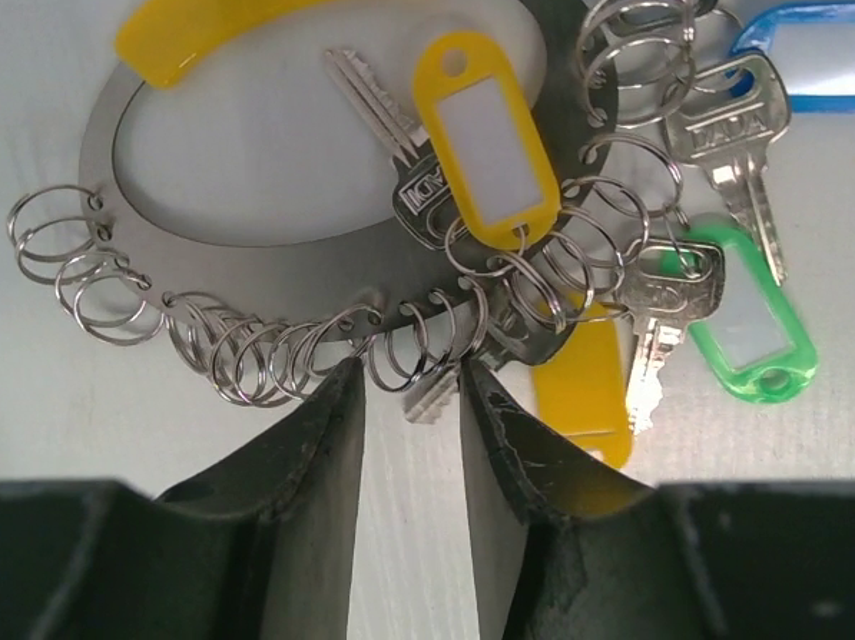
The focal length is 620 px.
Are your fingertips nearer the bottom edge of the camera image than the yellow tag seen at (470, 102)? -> Yes.
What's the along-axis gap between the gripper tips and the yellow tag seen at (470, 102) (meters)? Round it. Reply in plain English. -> The axial distance from the jaws to the yellow tag seen at (470, 102) is 0.04 meters.
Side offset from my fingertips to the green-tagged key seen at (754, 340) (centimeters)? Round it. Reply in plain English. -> Taken left-right from the claw, the green-tagged key seen at (754, 340) is located 8 centimeters to the right.
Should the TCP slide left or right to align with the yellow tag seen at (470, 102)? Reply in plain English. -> In this image, the yellow tag seen at (470, 102) sits on the gripper's right.
